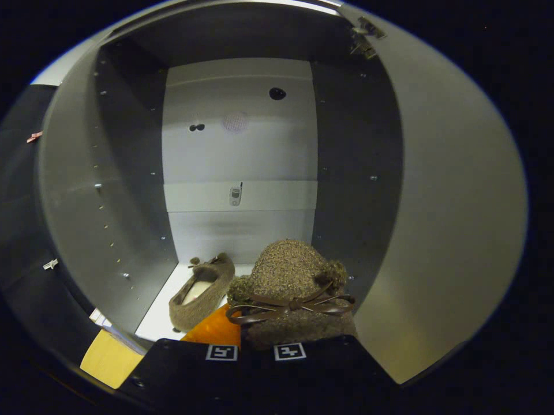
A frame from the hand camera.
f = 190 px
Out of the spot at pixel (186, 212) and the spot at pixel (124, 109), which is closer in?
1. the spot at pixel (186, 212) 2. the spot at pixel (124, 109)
2.
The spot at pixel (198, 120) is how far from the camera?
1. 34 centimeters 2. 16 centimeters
1.
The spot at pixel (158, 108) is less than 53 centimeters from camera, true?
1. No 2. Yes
2.
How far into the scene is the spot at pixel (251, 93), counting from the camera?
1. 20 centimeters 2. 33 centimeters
2.
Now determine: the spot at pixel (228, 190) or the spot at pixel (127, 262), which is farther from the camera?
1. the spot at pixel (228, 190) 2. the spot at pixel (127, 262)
1.
